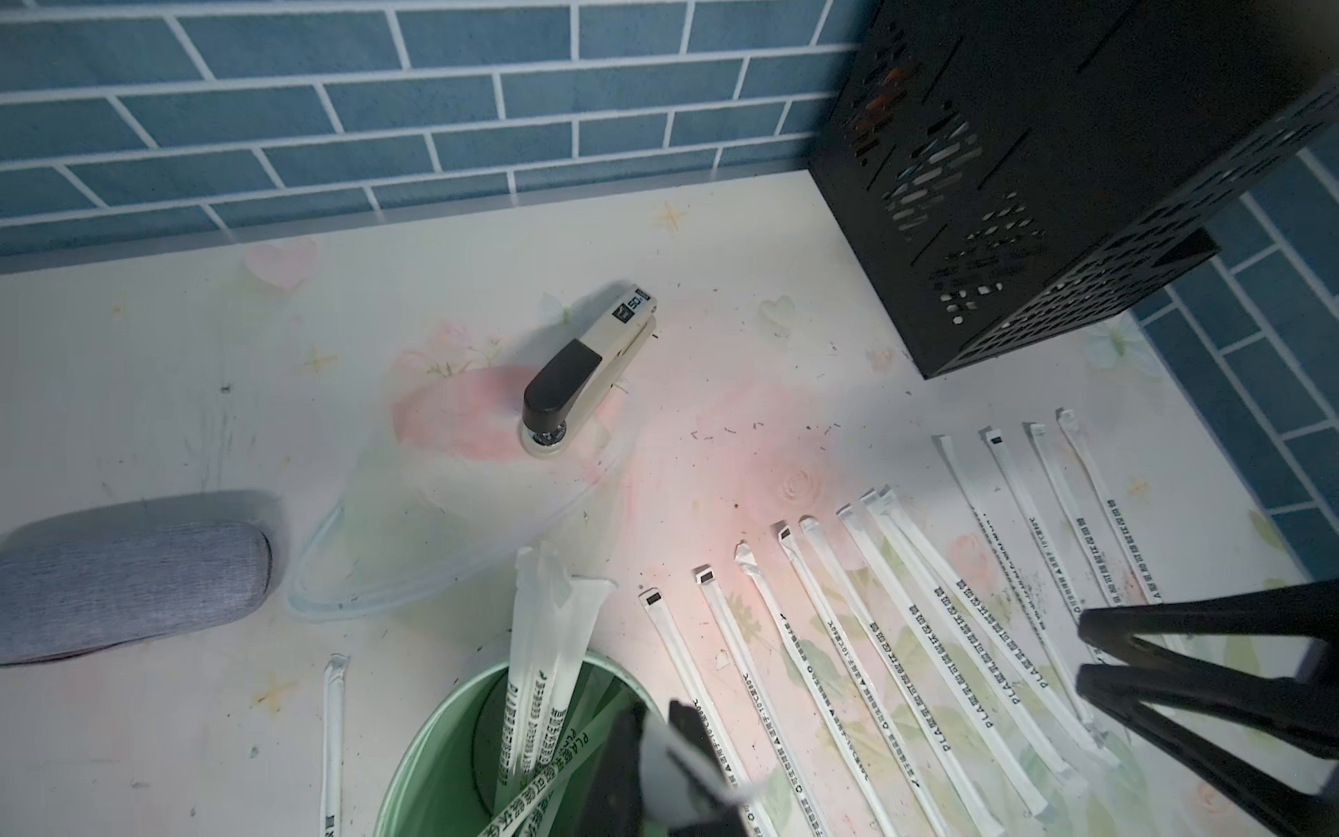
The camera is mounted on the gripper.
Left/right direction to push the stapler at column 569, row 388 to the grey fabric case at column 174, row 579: left.
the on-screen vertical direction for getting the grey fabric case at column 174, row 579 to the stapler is up
